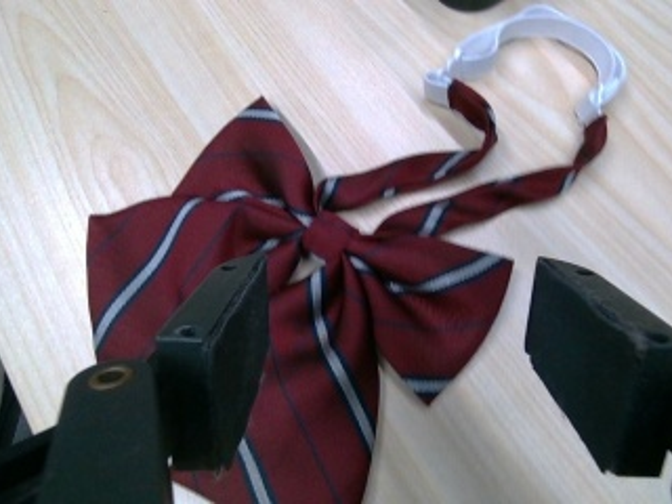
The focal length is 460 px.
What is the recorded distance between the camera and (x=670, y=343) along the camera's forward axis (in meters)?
0.064

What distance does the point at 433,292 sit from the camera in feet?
0.517

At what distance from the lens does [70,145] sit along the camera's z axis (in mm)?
197

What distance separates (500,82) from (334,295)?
116mm

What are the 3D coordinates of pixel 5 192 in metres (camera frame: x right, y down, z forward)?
(-0.136, -0.025, 0.193)

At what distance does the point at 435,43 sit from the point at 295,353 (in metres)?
0.146

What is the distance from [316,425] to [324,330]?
1.23 inches

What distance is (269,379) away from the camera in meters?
0.156

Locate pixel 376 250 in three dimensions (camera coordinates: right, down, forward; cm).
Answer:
(1.4, 0.0, 15.9)

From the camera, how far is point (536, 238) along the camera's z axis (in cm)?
17.2

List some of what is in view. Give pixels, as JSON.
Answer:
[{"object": "white clasp band", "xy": [542, 28]}]

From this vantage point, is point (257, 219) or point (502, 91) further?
point (502, 91)

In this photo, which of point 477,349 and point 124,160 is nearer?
point 477,349

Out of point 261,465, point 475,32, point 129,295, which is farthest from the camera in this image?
point 475,32

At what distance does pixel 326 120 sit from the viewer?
192mm

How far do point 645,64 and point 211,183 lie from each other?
0.190 m

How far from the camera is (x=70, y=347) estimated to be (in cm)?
17.1

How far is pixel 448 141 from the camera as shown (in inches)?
7.30
